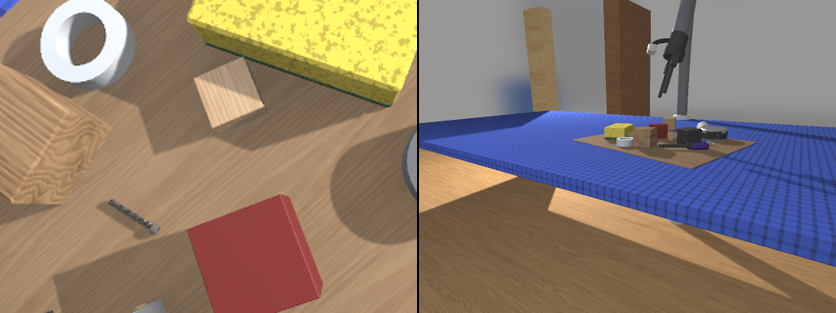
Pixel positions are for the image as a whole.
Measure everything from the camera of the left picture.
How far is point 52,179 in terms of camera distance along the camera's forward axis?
26.8cm

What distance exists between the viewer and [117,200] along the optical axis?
29.0 cm

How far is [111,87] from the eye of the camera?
298 mm

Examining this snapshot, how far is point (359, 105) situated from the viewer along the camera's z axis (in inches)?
10.33

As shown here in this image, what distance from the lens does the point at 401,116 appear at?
25.7 cm

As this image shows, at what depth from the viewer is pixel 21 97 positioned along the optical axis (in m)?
0.252

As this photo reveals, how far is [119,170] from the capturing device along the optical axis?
291 mm

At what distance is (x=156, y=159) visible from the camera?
287mm
